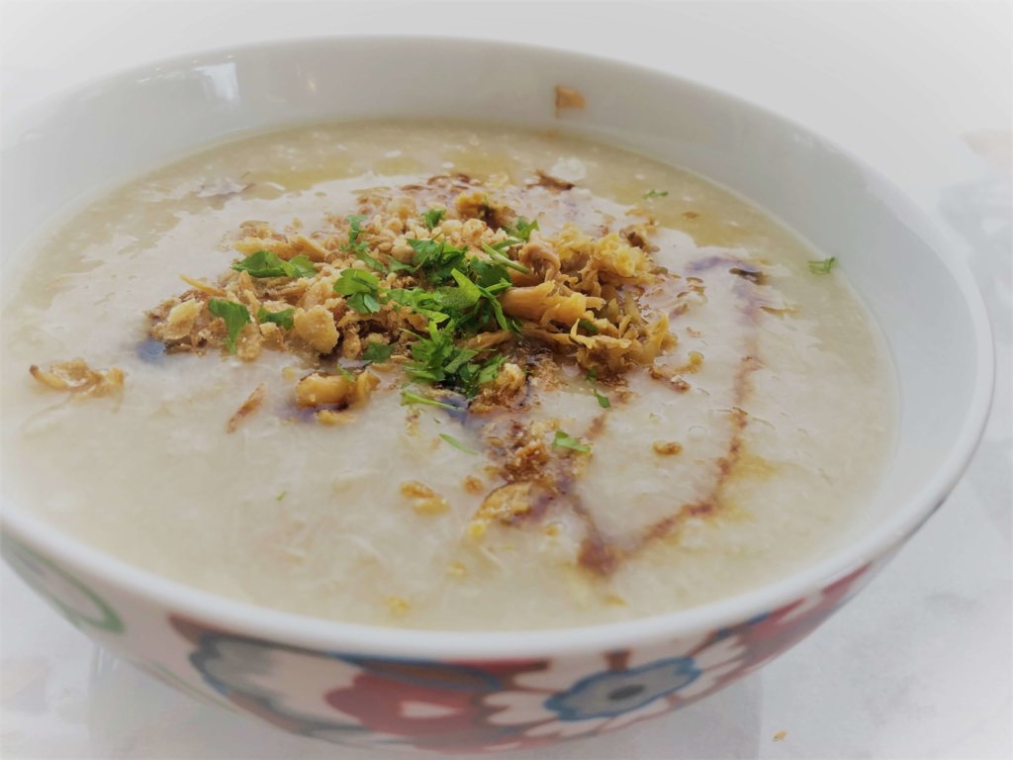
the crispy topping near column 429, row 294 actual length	8.6 centimetres
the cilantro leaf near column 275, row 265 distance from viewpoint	26.7 centimetres
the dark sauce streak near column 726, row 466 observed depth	23.7 centimetres
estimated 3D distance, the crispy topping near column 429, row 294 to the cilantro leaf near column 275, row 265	2.8 centimetres
